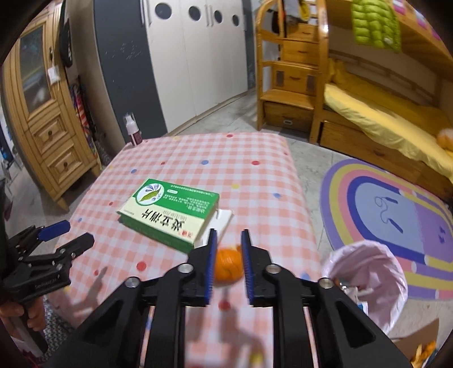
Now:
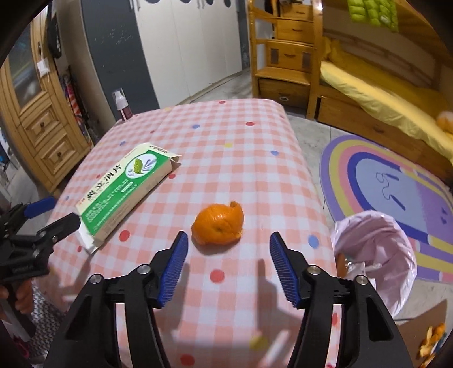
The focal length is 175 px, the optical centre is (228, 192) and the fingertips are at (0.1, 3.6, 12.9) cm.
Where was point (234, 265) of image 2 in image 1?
[239, 298]
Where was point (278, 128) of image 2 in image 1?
[281, 167]
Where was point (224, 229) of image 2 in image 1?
[231, 270]
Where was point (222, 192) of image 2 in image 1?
[229, 234]
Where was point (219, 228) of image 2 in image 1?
[228, 269]
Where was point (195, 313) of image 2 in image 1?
[206, 335]
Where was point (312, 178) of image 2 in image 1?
[309, 216]
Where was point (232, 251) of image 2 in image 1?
[237, 287]
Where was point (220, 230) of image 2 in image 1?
[228, 270]
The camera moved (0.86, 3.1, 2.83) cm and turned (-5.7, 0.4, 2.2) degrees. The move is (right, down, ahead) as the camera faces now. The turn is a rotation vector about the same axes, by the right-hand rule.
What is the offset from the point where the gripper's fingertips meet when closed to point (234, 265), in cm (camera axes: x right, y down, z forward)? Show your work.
In image 1: (239, 298)
Lens distortion: too large to triangulate
Estimated depth ≈ 14.2 cm
Right of the camera ≈ 0.5 cm
Down from the camera ≈ 6.3 cm
From the fingertips = (right, down, depth) - fingertips = (0.5, 6.3, 14.2) - (0.1, 3.6, 12.9) = (0.4, 2.7, 1.3) cm
Would closing now pinch that exact spot? no
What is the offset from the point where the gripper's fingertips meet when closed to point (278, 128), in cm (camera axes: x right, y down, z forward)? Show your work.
In image 1: (281, 167)
Lens distortion: too large to triangulate
Estimated depth ≈ 28.1 cm
Right of the camera ≈ 8.6 cm
Down from the camera ≈ -11.2 cm
From the fingertips = (right, down, depth) - fingertips = (8.6, -11.2, 28.1) - (0.1, 3.6, 12.9) = (8.5, -14.8, 15.2) cm
Would closing now pinch that exact spot? no
